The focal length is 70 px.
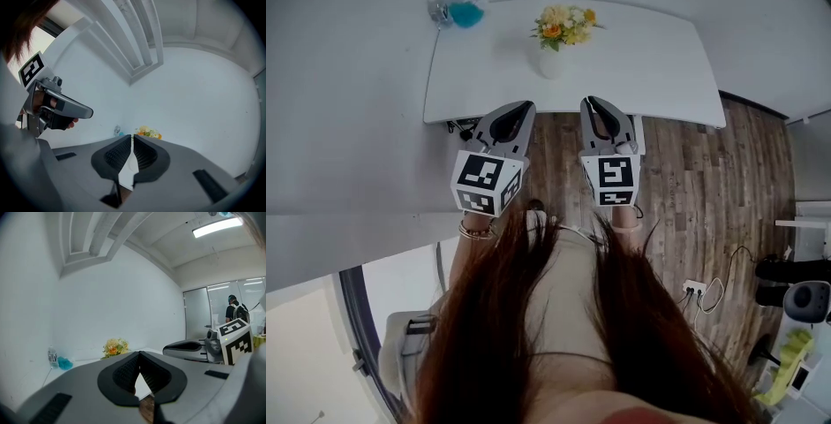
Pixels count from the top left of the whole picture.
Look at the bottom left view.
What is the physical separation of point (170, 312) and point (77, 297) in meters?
1.63

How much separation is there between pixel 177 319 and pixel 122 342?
5.611 feet

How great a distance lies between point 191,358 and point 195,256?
281.8 centimetres

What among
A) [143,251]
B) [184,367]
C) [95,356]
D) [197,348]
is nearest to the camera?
[184,367]

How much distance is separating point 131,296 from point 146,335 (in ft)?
2.00

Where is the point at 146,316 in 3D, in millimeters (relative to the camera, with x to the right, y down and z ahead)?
(202, -21, 1078)

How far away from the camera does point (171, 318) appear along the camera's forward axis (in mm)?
1494

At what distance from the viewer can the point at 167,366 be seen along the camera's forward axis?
0.06 metres

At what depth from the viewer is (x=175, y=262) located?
5.933 ft

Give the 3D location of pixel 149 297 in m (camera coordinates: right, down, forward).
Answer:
(0.275, -0.339, 1.138)

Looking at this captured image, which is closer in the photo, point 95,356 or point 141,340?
point 95,356

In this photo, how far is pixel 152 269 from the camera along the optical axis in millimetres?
1227

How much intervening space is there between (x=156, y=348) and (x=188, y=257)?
8.821ft

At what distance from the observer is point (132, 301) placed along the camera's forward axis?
3.123 ft

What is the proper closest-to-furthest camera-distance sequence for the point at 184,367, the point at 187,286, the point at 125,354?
the point at 184,367
the point at 125,354
the point at 187,286

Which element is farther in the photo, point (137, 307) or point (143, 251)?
point (143, 251)

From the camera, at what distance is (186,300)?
1.91 m

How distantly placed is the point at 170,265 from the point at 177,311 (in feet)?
5.14

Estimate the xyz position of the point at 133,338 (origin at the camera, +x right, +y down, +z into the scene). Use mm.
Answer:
(-1, 264, 934)

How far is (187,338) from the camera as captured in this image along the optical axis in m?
1.89

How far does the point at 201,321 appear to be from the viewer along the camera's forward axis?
62.96 inches

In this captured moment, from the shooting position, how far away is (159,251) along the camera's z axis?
5.061 feet

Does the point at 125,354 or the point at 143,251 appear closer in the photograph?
the point at 125,354
